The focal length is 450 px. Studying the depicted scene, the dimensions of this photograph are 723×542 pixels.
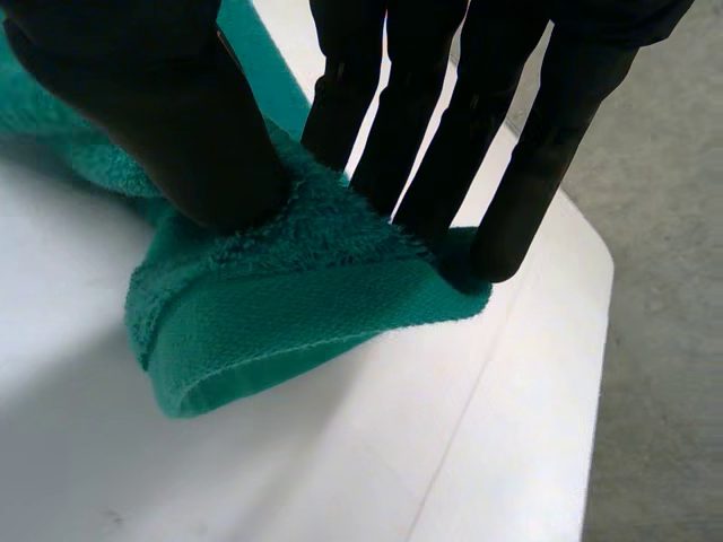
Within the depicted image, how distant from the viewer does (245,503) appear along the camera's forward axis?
200 mm

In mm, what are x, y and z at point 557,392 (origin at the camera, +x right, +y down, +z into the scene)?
(173, 108, 384)

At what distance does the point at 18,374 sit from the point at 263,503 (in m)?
0.117

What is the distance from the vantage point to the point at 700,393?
697 millimetres

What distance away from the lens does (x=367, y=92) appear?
13.4 centimetres

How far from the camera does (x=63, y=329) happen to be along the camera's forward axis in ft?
0.626

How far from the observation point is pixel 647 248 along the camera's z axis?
635mm

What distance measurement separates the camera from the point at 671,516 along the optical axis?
0.843m

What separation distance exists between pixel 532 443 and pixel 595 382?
14.1 cm

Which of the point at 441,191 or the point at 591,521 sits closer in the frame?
the point at 441,191

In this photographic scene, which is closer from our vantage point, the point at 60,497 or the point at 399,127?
the point at 399,127

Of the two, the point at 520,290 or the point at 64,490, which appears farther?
the point at 520,290

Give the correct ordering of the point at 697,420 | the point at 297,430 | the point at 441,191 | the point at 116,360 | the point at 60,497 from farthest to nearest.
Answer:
the point at 697,420
the point at 297,430
the point at 116,360
the point at 60,497
the point at 441,191

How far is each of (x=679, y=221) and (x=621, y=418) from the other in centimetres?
38.7

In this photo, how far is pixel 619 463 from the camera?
33.28 inches

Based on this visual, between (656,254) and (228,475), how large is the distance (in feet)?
2.170

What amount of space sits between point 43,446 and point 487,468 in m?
0.251

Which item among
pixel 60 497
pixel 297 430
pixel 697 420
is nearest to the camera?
pixel 60 497

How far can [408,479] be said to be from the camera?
0.256 metres

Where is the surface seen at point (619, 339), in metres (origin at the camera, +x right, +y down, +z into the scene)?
(0.429, 0.118, 0.724)

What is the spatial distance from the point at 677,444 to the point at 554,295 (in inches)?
20.95

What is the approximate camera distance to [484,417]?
1.038ft

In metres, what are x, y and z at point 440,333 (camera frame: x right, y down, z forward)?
(0.061, 0.049, 0.331)
